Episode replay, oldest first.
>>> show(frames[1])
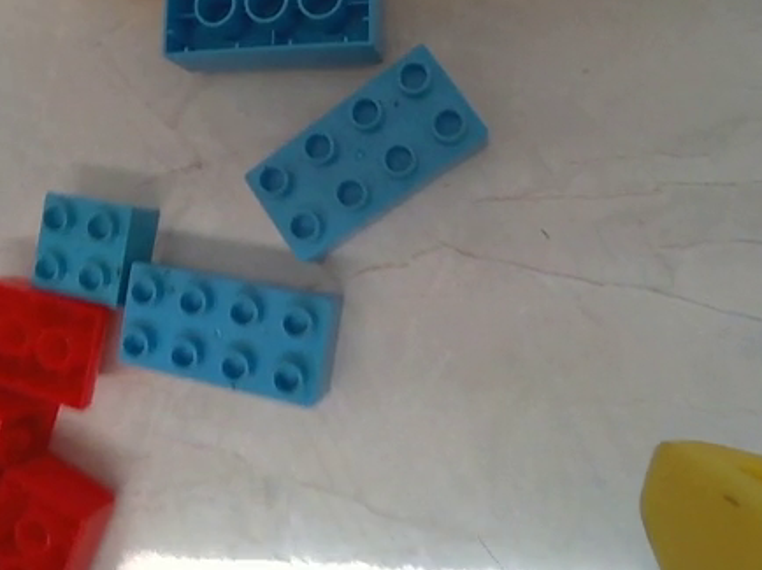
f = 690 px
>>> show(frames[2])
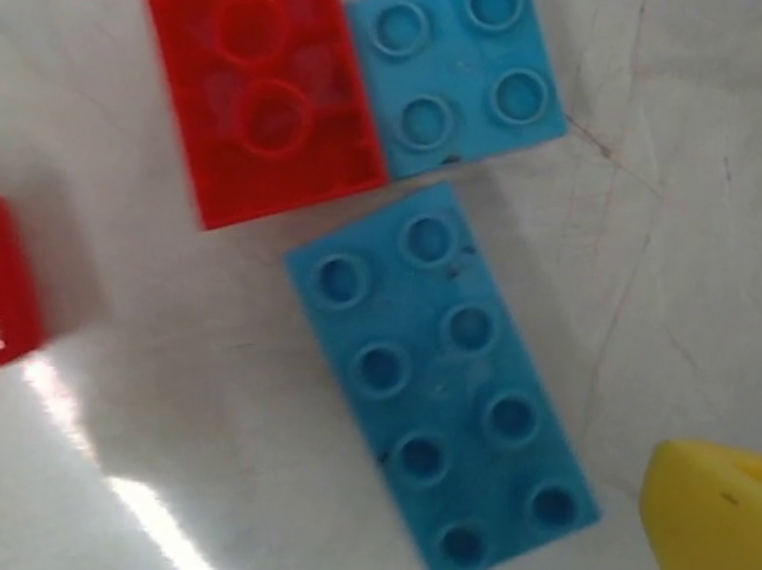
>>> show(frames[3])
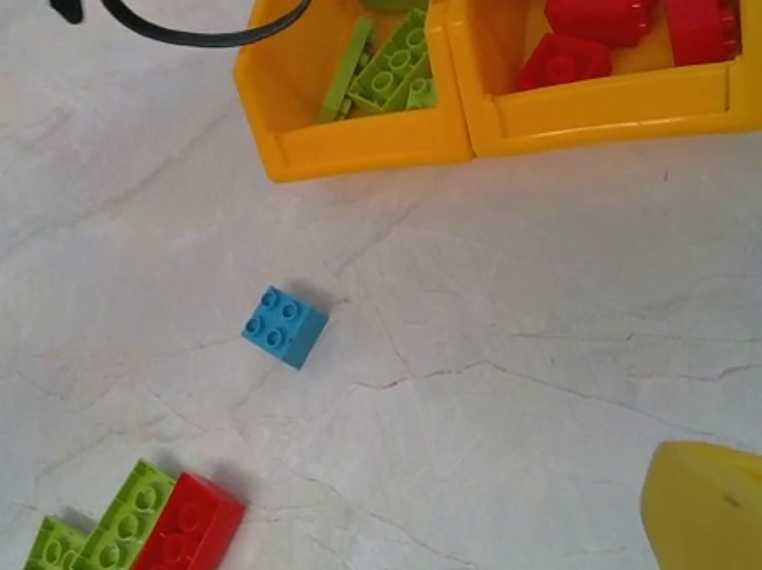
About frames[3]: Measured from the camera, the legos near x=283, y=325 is 14 inches away.
